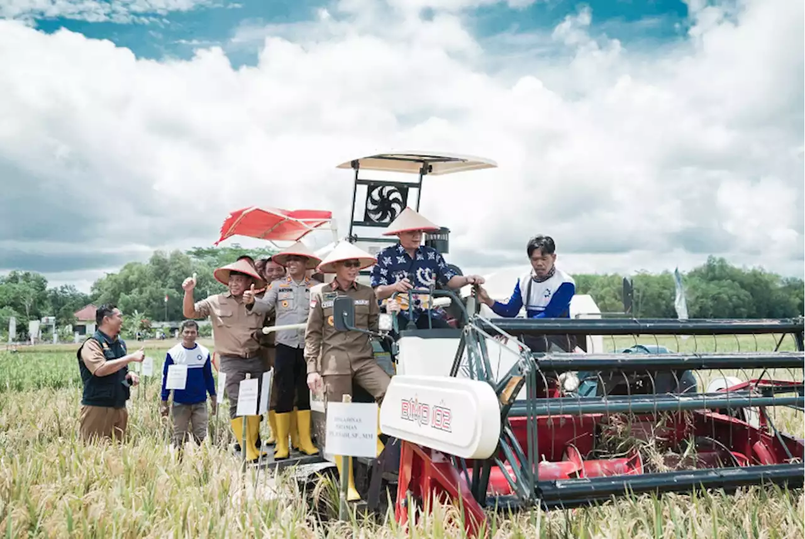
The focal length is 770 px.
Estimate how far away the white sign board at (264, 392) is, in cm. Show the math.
Endpoints: (267, 370), (263, 415)
Actual size ≈ 37.1 cm
Apparent size = √((267 − 263)² + (415 − 370)²) = 45 px
Distance = focal length × actual size / apparent size = 770 × 37.1 / 45 = 634.8 cm
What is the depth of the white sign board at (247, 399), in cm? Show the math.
Endpoints: (248, 376), (246, 416)
Actual size ≈ 32.1 cm
Apparent size = √((248 − 246)² + (416 − 376)²) = 40 px
Distance = focal length × actual size / apparent size = 770 × 32.1 / 40 = 617.9 cm
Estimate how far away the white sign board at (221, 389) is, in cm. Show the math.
Endpoints: (222, 371), (219, 403)
Actual size ≈ 30.6 cm
Apparent size = √((222 − 219)² + (403 − 371)²) = 32 px
Distance = focal length × actual size / apparent size = 770 × 30.6 / 32 = 736.3 cm
